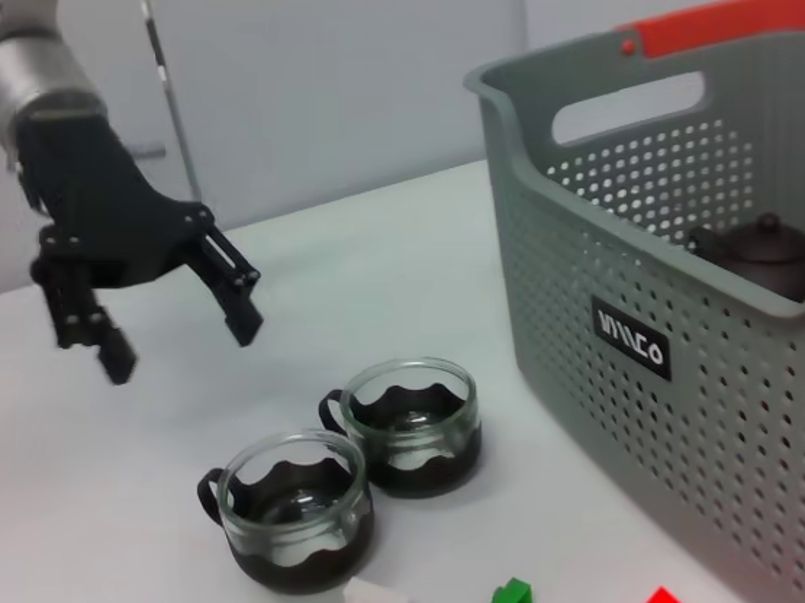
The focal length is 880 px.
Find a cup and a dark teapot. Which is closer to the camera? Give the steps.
Cup: pixel (290, 502), depth ≈ 46.0 cm
Dark teapot: pixel (765, 251), depth ≈ 55.4 cm
Compare the depths: 46.0 < 55.4
Answer: cup
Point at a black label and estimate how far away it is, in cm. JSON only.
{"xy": [622, 331], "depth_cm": 39.9}
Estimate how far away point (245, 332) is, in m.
0.480
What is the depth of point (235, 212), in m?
0.882
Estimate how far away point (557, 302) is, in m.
0.456
